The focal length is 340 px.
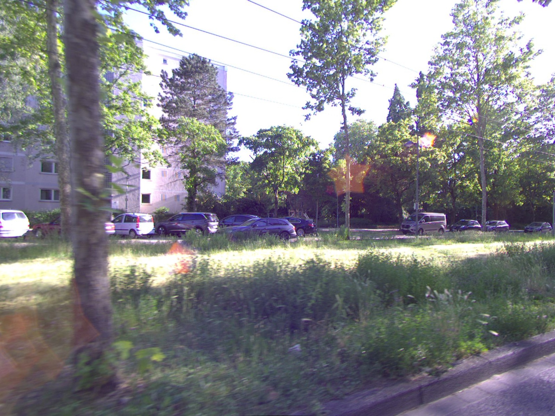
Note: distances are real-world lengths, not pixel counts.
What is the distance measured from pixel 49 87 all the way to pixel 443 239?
65.6ft

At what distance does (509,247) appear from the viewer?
9861 mm

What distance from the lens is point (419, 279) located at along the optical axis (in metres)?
5.29

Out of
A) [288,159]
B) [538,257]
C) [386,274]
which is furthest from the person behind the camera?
[288,159]

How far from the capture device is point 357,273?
21.0ft

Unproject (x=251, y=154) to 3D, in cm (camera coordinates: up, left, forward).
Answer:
(451, 223, 2970)

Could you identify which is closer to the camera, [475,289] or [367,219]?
[475,289]

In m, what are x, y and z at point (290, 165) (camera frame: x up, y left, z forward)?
(4.15, -1.31, 35.00)

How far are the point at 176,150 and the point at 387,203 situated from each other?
32179 mm

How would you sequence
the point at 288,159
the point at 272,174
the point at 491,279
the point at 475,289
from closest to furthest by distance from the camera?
the point at 475,289 < the point at 491,279 < the point at 272,174 < the point at 288,159

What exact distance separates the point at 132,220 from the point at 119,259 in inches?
508

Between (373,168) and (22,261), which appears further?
(373,168)

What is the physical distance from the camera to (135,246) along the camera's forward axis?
1151 cm

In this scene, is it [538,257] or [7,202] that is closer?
[538,257]

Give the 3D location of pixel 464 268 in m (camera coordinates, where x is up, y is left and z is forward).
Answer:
(-1.15, -3.69, 6.69)

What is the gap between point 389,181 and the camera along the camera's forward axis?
126 ft

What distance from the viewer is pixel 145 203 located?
40.5 meters

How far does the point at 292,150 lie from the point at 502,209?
44.2 meters

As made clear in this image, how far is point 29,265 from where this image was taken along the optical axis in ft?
26.6

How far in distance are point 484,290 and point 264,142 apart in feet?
80.1

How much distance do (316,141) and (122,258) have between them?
940 inches

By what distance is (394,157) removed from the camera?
31.1 meters

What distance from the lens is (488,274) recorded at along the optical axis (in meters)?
6.19
